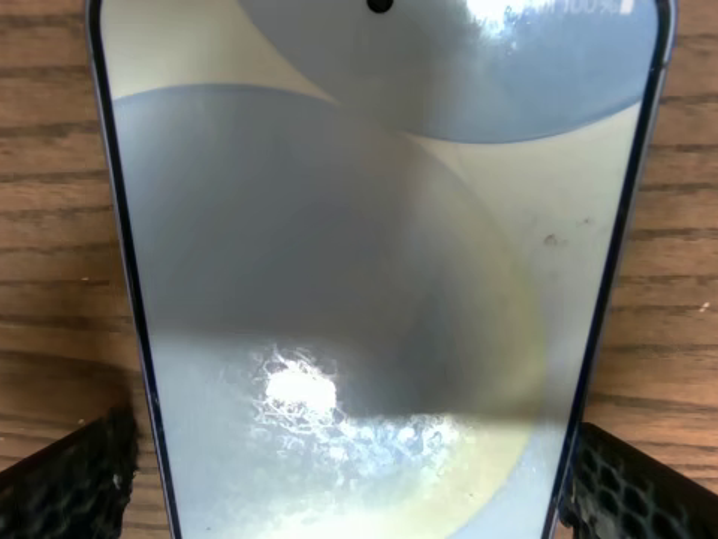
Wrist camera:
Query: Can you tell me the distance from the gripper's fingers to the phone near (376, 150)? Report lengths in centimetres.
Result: 5.6
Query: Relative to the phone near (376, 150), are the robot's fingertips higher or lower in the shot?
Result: lower
